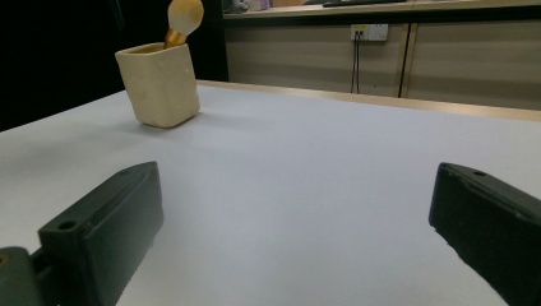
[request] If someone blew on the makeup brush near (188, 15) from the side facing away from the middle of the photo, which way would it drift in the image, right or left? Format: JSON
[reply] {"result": "right"}
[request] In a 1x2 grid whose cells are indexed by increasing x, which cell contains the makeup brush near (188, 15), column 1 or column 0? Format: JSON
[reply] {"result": "column 0"}
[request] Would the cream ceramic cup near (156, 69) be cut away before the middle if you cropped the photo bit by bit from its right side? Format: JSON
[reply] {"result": "no"}
